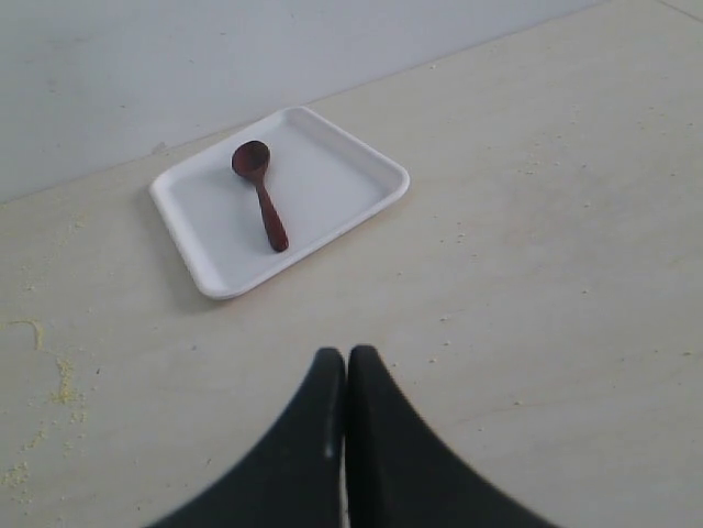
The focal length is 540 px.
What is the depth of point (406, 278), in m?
0.382
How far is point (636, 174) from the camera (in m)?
0.396
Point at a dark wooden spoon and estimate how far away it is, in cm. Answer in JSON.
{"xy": [253, 156], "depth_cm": 56.3}
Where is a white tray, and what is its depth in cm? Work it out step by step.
Location: (327, 182)
Edges: (178, 246), (365, 145)
Span in the image = sqrt((365 - 178)^2 + (246 - 145)^2) = 213 px
Actual span ≈ 19.8 cm
Depth = focal length * actual span / span in the image = 540 * 19.8 / 213 = 50.2 cm
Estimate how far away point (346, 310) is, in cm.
37.6
